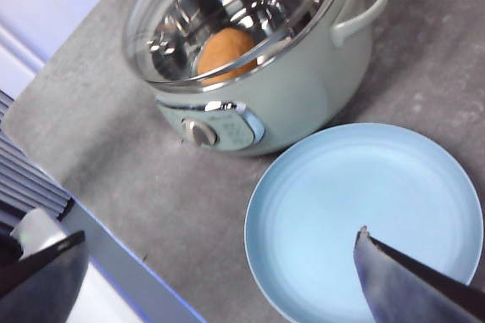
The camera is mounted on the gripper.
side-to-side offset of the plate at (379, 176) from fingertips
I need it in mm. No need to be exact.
150mm to the right
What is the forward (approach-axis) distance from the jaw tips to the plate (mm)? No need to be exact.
roughly 221mm
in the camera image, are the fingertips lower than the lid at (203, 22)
yes
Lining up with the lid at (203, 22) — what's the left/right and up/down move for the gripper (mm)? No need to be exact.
23mm to the left, then 68mm up
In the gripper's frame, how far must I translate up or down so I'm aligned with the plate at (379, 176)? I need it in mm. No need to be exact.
68mm down
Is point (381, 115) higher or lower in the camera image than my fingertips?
higher
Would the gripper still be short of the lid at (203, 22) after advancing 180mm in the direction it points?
yes
